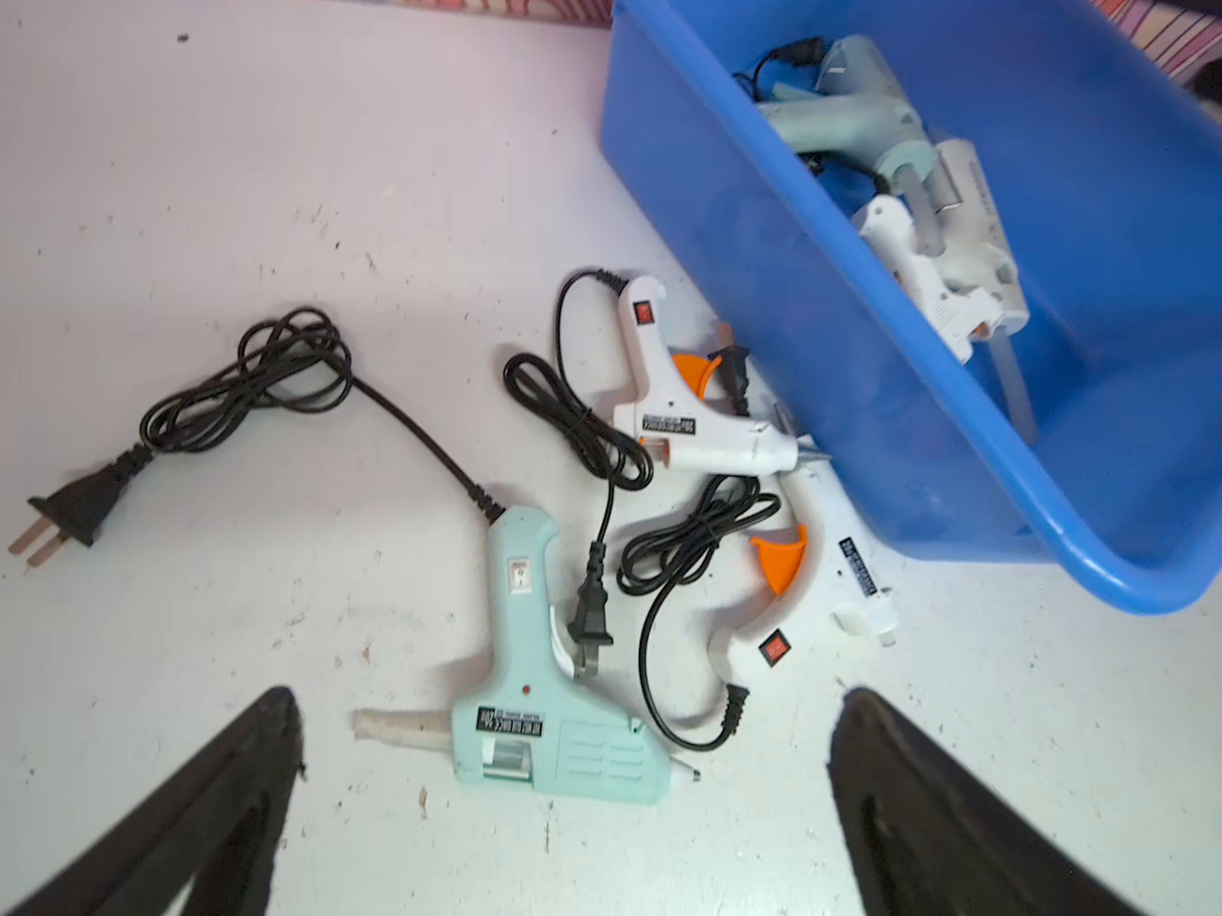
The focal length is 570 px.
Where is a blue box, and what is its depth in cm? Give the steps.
Pixel: (1191, 346)
Edges: (773, 387), (1114, 30)
Size in pixels = √((1114 − 773)² + (387 − 30)²) = 494 px
Physical size ≈ 31.3 cm
Depth = focal length × physical size / size in pixels = 570 × 31.3 / 494 = 36.1 cm
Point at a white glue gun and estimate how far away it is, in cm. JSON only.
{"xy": [711, 441], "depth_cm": 30.7}
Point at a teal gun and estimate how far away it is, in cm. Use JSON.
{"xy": [530, 730], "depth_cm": 24.3}
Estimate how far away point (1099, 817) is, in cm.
30.1
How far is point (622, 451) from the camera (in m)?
0.296
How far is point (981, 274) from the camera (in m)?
0.381
